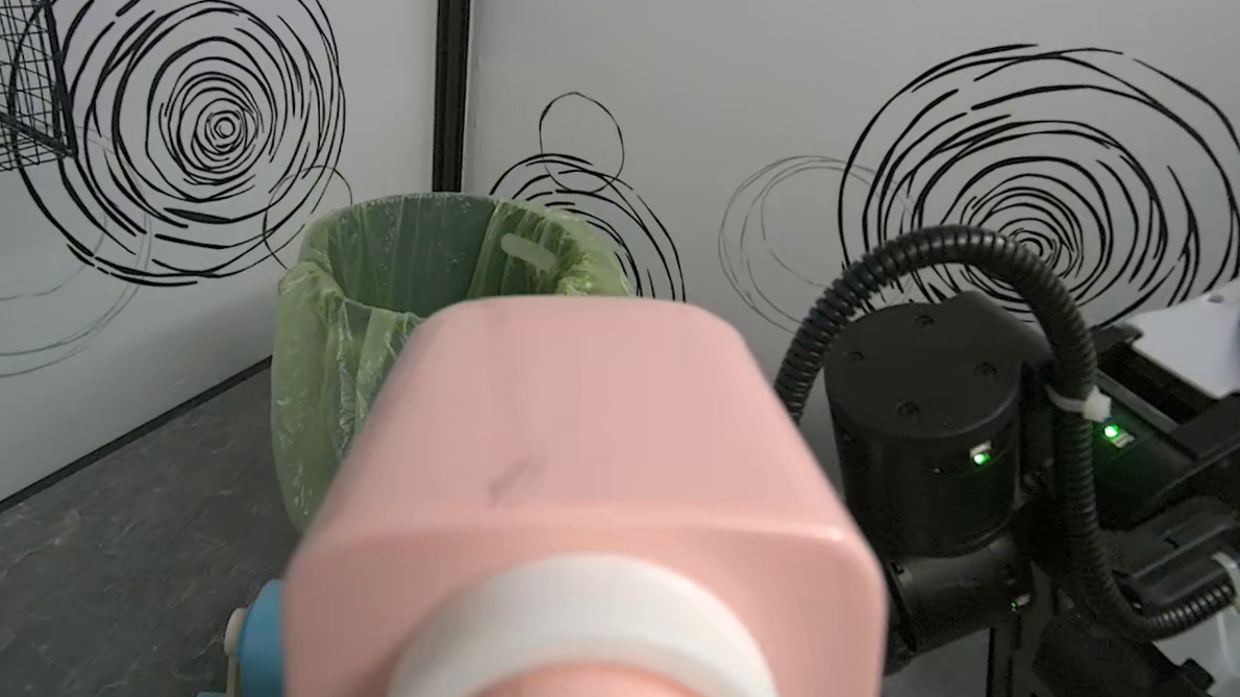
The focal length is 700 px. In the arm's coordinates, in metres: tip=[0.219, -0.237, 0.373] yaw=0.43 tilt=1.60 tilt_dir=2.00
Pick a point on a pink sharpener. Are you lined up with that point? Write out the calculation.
Pink sharpener: pixel (584, 627)
Where the gripper would land, going straight down: (574, 657)
Offset right in the image ≈ -0.004 m
Offset up in the image ≈ -0.026 m (measured parallel to the ground, though from here the point appears above the landing spot)
Image right, in the arm's axes = (cos(yaw), sin(yaw)) = (cos(0.43), sin(0.43)) = (0.909, 0.417)
Image up, in the arm's axes = (-sin(yaw), cos(yaw)) = (-0.417, 0.909)
Move = offset right × image right + offset up × image up = -0.004 × (0.909, 0.417) + (-0.026) × (-0.417, 0.909) = (0.007, -0.025) m
Goal = tip + move = (0.219, -0.237) + (0.007, -0.025) = (0.226, -0.262) m
Distance to move = √(0.007² + (-0.025)²) = 0.026 m
Lined up (within 0.02 m)? 0.026 ≥ 0.02, so no
